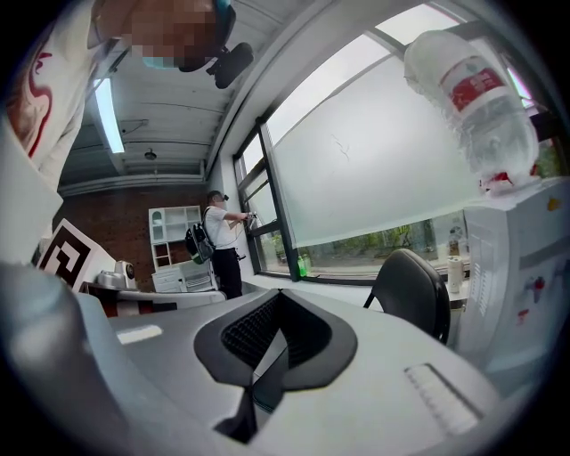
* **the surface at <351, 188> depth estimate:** 0.92 metres
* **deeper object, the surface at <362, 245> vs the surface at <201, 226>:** The surface at <201, 226>
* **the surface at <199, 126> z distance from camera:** 1.61 metres
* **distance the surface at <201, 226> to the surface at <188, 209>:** 1.40 metres
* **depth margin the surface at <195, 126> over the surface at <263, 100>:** 0.30 metres
